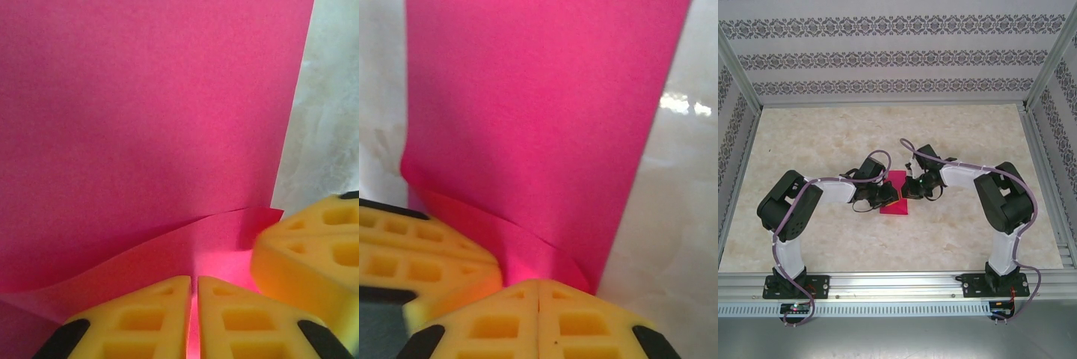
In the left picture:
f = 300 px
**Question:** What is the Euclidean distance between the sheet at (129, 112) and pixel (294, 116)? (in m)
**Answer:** 0.065 m.

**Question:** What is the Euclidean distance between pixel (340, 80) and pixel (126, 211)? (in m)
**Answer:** 0.100 m.

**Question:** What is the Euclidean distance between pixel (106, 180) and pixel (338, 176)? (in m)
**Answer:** 0.122 m.

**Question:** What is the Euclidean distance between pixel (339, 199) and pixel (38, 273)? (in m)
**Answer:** 0.091 m.

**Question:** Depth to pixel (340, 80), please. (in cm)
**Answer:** 11.4 cm.

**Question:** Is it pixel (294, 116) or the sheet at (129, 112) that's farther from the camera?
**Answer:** Pixel (294, 116).

